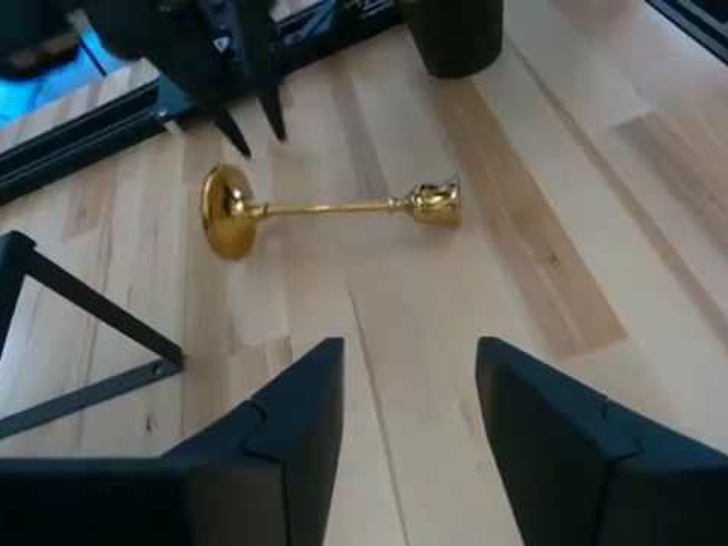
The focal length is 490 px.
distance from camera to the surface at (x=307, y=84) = 498 millimetres
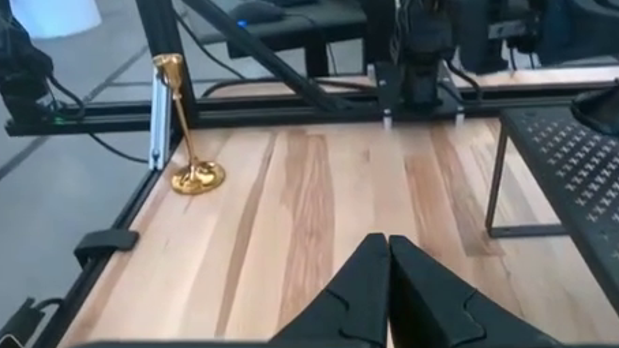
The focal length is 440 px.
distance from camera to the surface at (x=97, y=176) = 2301 millimetres
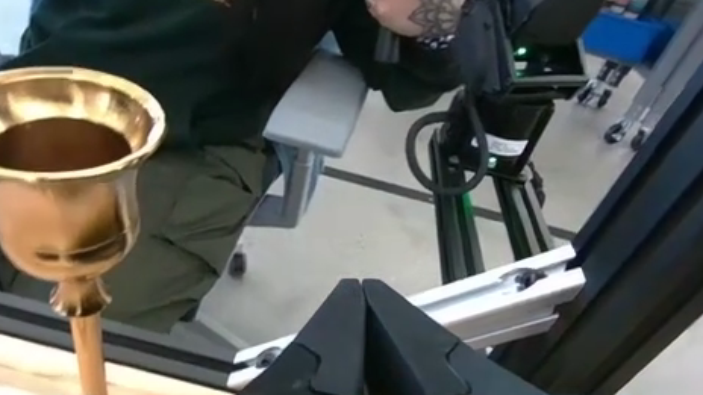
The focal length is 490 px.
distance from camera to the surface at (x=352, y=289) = 98 millimetres
